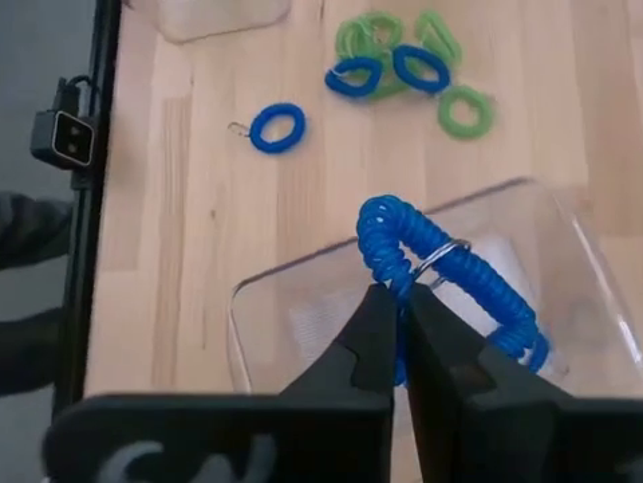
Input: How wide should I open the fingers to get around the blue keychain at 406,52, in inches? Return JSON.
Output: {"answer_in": 2.2}
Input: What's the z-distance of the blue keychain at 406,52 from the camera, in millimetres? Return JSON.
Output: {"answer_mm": 403}
